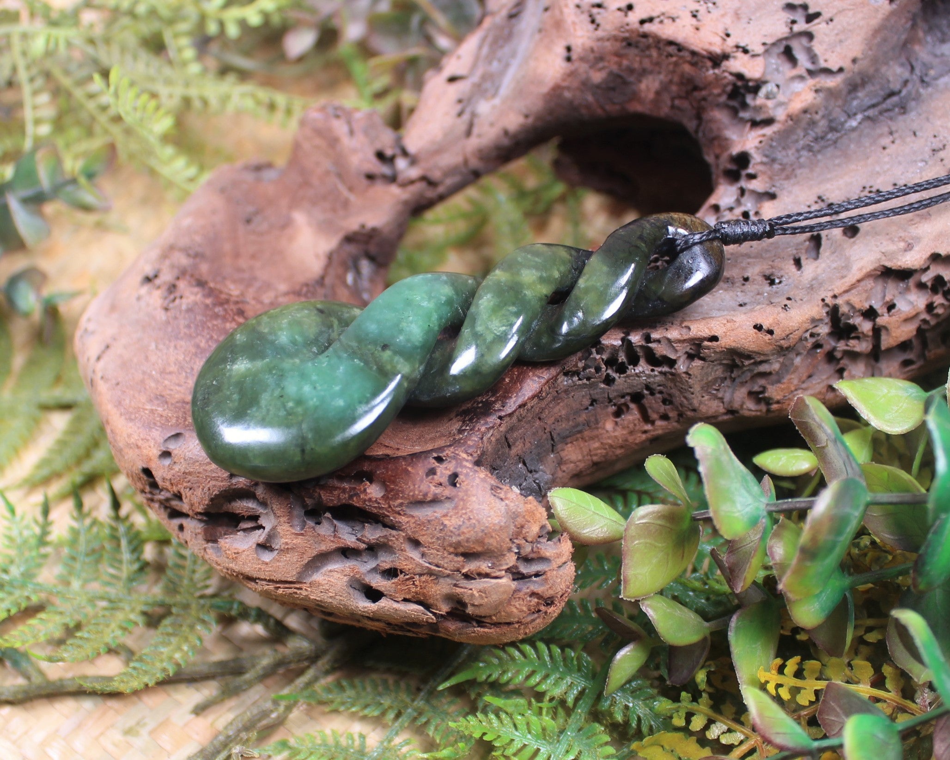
(1) Estimate the real-world distance between the greenstone twist pendant at pixel (424, 347) and the round green leaf at pixel (825, 537). (in cm) Reply in plain English.
Solution: Looks like 6.2 centimetres.
(2) Estimate the real-world distance between pixel (606, 451) and pixel (819, 12). (in cm) Reply in plain English.
Solution: Looks like 8.3 centimetres.
(3) Estimate the real-world distance between pixel (504, 540) and pixel (376, 148). (in cm) Reply in plain English.
Solution: Looks like 9.8 centimetres.
(4) Is the greenstone twist pendant farther from the camera than the round green leaf at pixel (825, 537), or is it the other way around? Reply in plain English.
Solution: The greenstone twist pendant.
(5) What's the camera depth reading for pixel (504, 540) (cm)? Reply in plain English.
Solution: I'd estimate 16.8 centimetres.
(6) For this image, determine the depth of pixel (819, 12). (in cm) Reply in plain English.
Solution: Maybe 20.2 centimetres.
(7) Let me know the depth of pixel (376, 148). (in cm) Reply in plain English.
Solution: Close to 23.3 centimetres.
